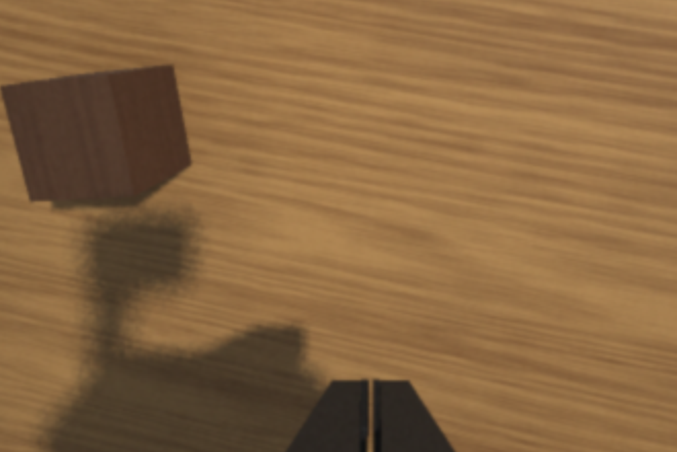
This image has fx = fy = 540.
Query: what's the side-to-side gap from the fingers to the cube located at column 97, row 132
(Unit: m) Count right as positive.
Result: -0.079
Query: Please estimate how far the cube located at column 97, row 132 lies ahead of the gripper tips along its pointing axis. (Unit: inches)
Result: 2.1
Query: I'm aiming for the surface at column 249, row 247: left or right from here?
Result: left
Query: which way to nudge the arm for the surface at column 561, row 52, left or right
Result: right
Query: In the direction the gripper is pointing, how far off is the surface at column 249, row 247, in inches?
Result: 3.3
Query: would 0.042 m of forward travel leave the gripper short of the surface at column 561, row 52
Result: yes
